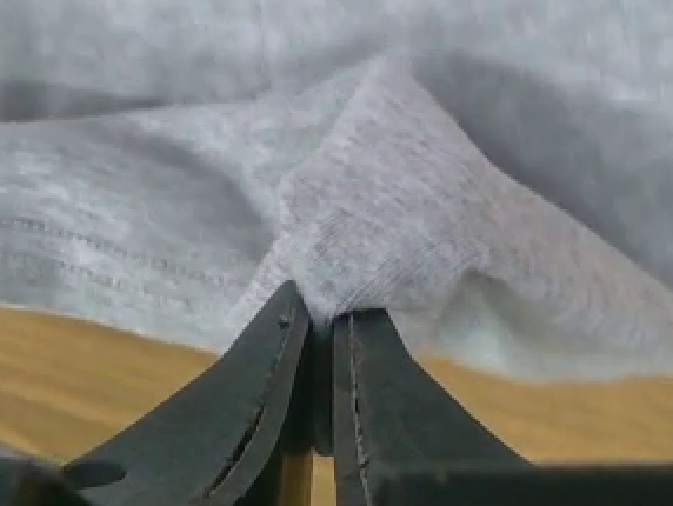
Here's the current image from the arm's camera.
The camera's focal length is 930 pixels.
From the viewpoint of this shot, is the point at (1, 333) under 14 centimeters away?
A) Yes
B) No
B
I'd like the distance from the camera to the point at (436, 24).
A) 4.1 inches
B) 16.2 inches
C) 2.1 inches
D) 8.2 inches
D
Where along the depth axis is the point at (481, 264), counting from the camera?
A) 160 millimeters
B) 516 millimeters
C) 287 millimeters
A
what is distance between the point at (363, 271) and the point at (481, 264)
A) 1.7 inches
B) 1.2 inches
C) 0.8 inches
B
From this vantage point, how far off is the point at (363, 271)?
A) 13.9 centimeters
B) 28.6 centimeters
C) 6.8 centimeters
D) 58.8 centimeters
A
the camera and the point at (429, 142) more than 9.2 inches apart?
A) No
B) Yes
A
